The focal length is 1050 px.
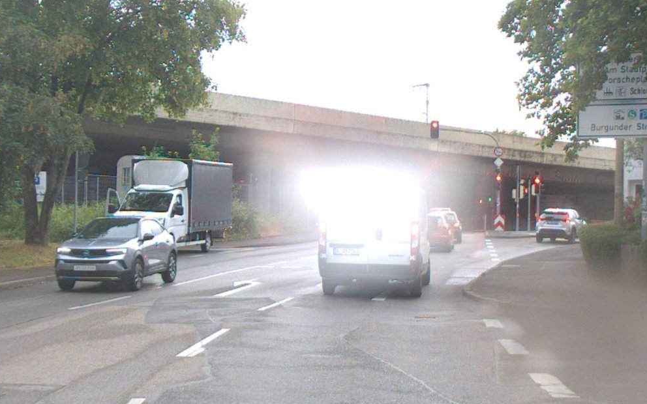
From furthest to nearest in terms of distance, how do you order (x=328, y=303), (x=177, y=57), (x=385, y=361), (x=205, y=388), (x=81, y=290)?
(x=177, y=57)
(x=81, y=290)
(x=328, y=303)
(x=385, y=361)
(x=205, y=388)

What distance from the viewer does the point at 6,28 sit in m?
26.8

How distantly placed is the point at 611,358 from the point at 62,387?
20.4ft

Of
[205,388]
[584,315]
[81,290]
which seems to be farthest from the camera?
[81,290]

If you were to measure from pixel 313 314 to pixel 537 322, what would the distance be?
3580mm

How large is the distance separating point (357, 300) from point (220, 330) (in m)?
5.97

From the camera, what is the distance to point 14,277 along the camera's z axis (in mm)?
24478

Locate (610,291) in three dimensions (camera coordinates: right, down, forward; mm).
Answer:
(5793, 1730, 21609)

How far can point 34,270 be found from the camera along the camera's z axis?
27049 mm

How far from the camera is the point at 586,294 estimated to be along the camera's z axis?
20740 millimetres

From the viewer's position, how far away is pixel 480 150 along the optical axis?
7521cm

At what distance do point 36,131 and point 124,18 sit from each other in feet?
29.8

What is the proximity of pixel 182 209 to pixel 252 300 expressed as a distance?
16115 millimetres

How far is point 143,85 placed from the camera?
1399 inches

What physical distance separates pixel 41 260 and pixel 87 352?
59.8 feet

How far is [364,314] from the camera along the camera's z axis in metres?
17.3

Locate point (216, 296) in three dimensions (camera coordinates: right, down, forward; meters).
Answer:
(-2.15, 1.80, 20.95)

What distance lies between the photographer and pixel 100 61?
31.4m

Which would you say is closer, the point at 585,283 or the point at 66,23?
the point at 585,283

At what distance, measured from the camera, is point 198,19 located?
3342cm

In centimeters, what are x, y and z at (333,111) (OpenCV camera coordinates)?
(62, -542, 6632)

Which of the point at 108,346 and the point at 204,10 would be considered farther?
the point at 204,10

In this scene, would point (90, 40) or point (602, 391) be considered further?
point (90, 40)
